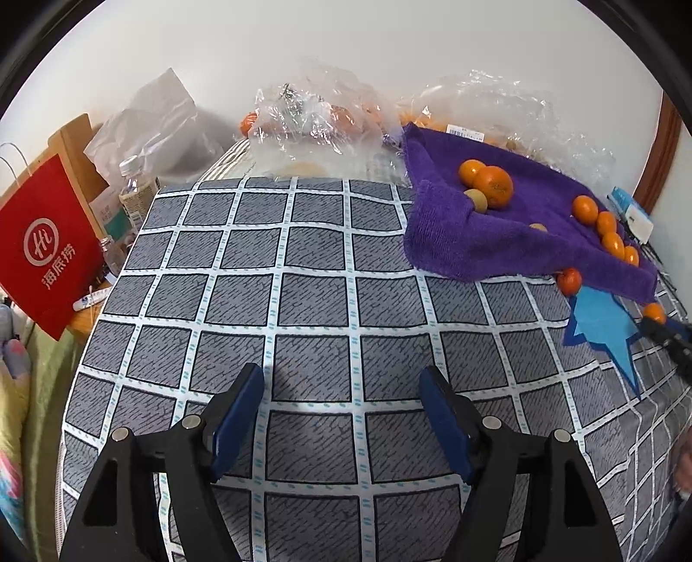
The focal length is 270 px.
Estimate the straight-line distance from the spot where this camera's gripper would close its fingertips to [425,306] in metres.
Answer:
0.057

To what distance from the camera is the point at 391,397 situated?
4.43 inches

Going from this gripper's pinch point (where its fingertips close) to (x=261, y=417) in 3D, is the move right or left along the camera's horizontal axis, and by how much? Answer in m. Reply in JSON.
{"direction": "left", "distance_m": 0.034}

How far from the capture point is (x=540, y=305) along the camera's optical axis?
150 millimetres

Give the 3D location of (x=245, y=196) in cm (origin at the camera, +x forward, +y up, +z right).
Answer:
(18.6, 8.1, -7.5)

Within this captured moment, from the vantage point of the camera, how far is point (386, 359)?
0.124 metres

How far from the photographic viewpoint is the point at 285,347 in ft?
0.411

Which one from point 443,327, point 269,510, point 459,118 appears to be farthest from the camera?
point 459,118

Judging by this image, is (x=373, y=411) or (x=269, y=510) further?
(x=373, y=411)

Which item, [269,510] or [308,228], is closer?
[269,510]

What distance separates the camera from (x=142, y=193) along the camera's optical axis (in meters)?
0.250

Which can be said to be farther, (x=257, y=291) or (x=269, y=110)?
(x=269, y=110)

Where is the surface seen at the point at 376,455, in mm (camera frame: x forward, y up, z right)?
(95, -63, 14)

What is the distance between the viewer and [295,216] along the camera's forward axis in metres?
0.181

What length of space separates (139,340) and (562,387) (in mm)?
247

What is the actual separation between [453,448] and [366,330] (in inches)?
2.99

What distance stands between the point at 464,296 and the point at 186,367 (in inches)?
6.28

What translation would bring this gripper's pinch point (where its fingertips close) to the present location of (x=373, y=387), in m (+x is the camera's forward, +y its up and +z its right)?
(-0.015, -0.005, 0.015)

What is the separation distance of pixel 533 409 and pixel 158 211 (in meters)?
0.294

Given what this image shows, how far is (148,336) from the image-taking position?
119 millimetres

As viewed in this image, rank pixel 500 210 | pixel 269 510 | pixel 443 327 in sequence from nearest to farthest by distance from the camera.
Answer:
pixel 269 510 → pixel 443 327 → pixel 500 210

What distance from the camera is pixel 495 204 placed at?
0.659 ft

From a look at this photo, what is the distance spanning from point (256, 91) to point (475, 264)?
0.471m

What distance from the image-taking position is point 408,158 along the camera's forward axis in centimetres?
19.6

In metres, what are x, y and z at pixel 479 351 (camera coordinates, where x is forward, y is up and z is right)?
(0.127, -0.028, 0.074)

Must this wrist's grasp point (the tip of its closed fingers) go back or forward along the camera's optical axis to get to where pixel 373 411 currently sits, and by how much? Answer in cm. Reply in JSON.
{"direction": "back", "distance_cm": 2.2}
